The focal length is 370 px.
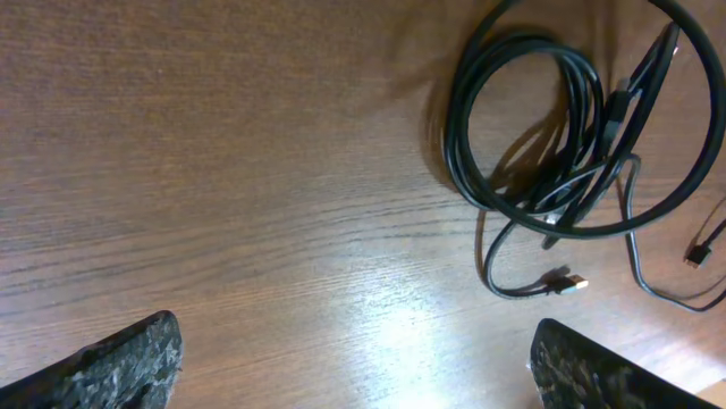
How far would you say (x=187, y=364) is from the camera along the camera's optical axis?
0.700 feet

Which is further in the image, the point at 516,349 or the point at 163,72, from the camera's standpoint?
the point at 516,349

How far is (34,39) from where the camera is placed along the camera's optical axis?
0.139m

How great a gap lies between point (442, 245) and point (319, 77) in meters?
0.143

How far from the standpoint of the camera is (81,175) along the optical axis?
160mm

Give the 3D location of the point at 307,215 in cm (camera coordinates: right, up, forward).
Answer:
(-3.2, -0.6, 21.1)

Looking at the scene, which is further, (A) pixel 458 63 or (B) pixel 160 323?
(A) pixel 458 63

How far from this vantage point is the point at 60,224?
6.43 inches

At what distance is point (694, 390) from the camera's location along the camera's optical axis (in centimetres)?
60.3

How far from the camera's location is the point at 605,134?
25.5 centimetres

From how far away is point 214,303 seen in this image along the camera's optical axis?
20.7 cm

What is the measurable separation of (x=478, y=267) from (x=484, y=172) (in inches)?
3.05

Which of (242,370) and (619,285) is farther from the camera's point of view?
(619,285)

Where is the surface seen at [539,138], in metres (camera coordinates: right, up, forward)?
(0.125, 0.048, 0.261)

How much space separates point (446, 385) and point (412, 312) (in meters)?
0.100

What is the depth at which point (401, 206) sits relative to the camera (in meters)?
0.234

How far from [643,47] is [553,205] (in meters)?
0.138
